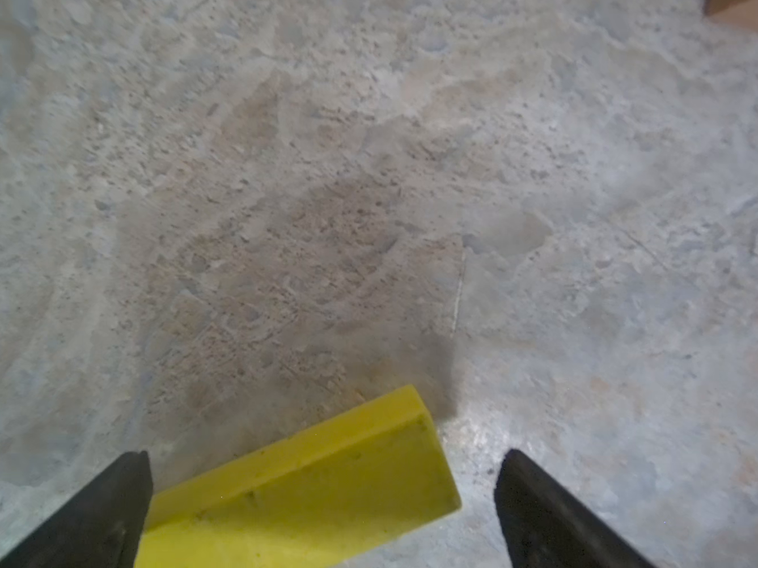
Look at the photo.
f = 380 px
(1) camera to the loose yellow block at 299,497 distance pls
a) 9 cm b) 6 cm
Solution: a)
